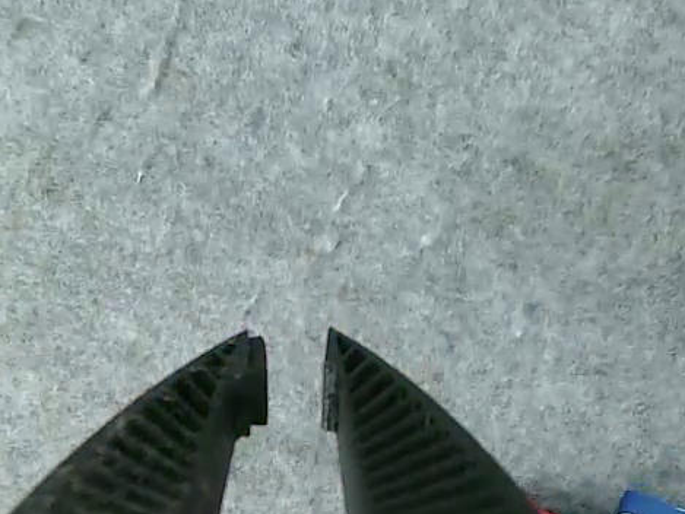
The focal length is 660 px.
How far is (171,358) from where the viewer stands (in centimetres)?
24.1

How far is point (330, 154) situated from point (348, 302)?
54 mm

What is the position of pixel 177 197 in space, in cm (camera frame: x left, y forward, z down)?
(5.9, 23.4, -2.1)

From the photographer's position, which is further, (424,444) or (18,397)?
(18,397)

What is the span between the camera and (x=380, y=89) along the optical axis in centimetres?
23.2

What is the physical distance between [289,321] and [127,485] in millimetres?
152

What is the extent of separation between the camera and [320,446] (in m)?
0.247

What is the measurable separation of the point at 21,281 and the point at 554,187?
19.3 cm

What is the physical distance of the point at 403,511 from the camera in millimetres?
88

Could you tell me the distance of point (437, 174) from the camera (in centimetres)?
23.6

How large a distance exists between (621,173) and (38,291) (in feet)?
0.693

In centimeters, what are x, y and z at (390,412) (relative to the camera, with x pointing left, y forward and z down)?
(-0.8, 10.9, 2.6)

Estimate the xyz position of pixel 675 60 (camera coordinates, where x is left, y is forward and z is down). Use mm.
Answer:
(-112, 232, -66)

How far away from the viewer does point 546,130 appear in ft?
0.771

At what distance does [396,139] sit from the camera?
234 millimetres

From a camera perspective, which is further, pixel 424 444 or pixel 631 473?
pixel 631 473

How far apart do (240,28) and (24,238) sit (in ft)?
0.353

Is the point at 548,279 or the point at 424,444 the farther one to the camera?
the point at 548,279

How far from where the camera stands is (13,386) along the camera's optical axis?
240 millimetres

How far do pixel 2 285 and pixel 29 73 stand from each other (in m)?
0.076

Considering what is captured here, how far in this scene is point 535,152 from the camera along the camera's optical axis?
0.774 feet
